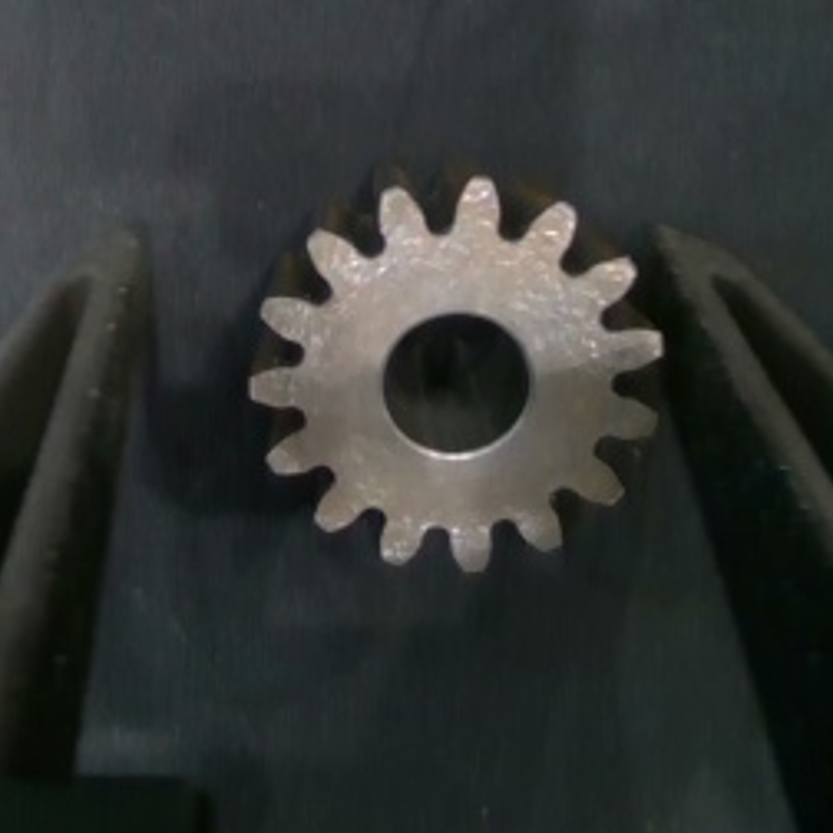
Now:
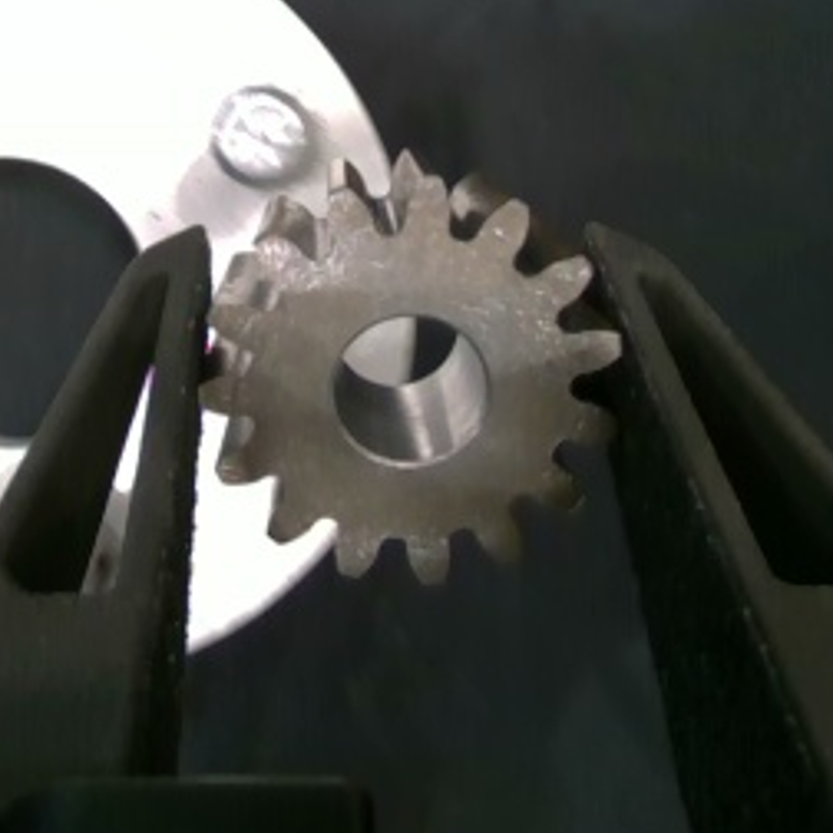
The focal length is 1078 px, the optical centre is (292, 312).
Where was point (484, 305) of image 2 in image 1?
moved
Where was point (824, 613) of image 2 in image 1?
on the gripper
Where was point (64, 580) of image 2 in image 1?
on the gripper
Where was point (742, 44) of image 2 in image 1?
out of view
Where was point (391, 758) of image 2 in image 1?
hidden
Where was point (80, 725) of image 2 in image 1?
on the gripper
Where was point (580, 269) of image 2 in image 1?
on the gripper
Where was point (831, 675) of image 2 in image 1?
on the gripper
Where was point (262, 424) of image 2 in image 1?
on the gripper
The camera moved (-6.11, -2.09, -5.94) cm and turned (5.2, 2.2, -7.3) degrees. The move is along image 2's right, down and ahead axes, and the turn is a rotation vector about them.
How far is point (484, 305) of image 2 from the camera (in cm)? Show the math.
Match in image 1: it moved, so can't triangulate
Depth by eye ~ 10.2 cm
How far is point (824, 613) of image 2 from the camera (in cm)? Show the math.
Match in image 1: it moves with the camera, so can't triangulate
Depth by eye ~ 7.4 cm
